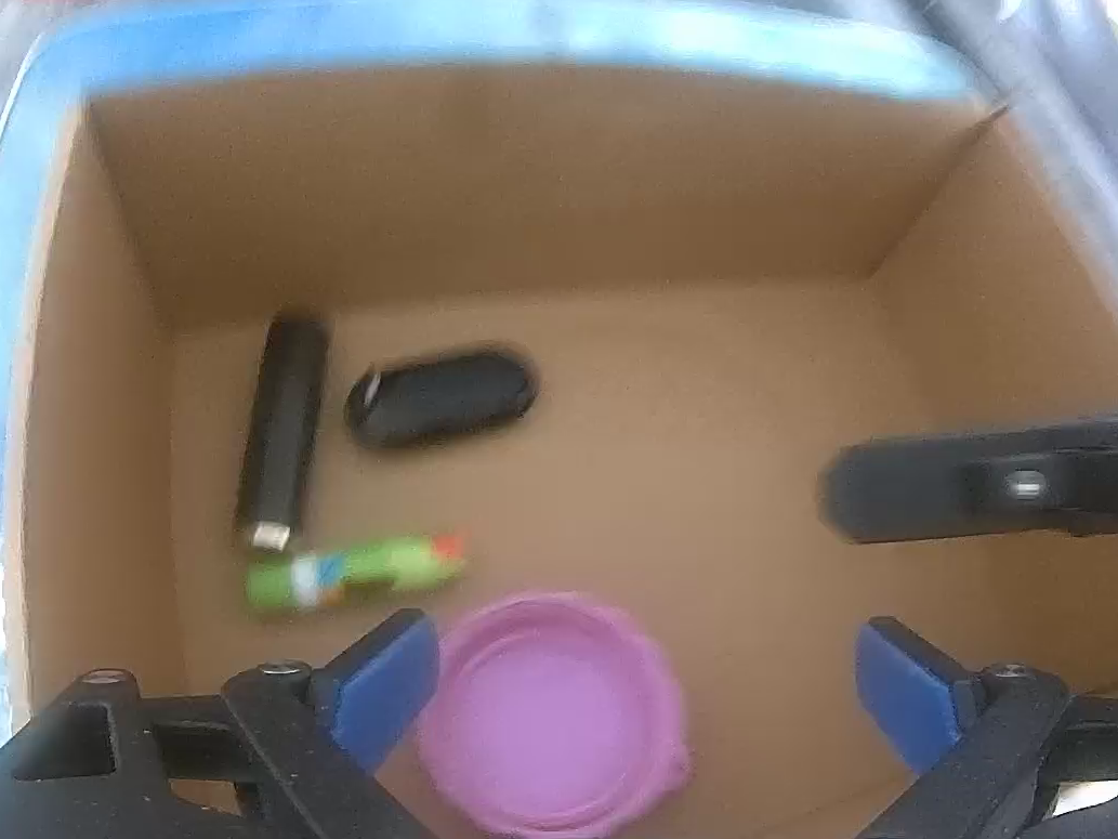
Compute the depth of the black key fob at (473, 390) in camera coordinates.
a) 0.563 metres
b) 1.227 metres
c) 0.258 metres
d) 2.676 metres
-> c
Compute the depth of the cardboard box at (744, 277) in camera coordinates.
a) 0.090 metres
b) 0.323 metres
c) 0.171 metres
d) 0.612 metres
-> b
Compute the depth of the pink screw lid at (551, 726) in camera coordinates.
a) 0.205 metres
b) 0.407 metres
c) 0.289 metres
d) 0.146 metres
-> a
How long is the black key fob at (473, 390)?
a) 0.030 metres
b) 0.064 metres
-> b
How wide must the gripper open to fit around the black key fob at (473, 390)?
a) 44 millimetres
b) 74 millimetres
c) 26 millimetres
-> c
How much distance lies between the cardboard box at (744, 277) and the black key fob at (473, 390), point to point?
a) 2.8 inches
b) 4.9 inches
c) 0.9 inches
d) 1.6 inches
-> b
